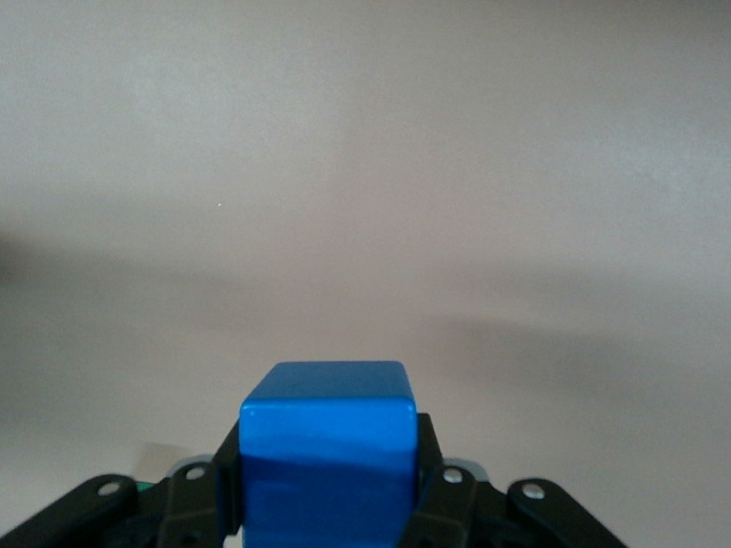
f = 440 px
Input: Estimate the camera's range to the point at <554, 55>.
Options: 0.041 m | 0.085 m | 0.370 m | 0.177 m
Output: 0.370 m
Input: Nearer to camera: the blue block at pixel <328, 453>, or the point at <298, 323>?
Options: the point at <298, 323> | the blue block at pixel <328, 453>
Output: the blue block at pixel <328, 453>
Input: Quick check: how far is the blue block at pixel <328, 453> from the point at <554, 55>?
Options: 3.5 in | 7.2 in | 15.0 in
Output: 15.0 in
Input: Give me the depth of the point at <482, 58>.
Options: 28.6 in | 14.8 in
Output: 14.8 in
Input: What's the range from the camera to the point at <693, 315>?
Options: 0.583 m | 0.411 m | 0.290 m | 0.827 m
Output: 0.411 m
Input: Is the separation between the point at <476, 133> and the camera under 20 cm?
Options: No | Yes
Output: No
